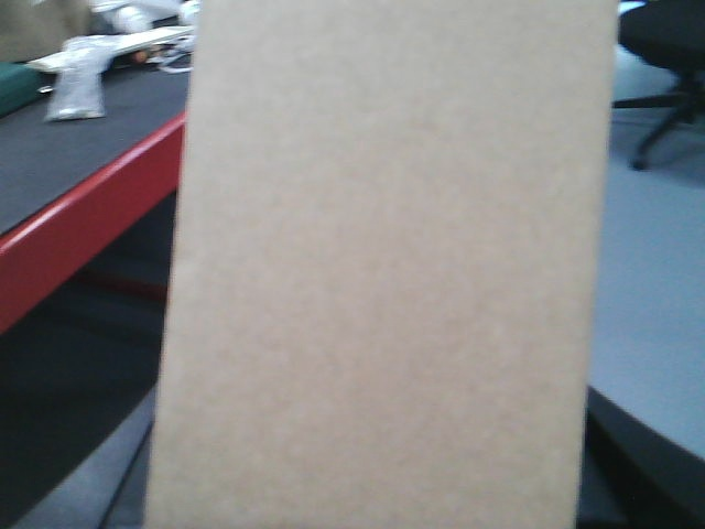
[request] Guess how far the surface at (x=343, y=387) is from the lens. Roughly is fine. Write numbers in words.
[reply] Seventy millimetres
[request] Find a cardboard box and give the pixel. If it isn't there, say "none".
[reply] (x=387, y=265)
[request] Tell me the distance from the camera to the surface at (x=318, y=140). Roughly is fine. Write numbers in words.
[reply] Seventy-two millimetres
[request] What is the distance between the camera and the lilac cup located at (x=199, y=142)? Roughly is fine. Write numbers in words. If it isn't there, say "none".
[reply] none
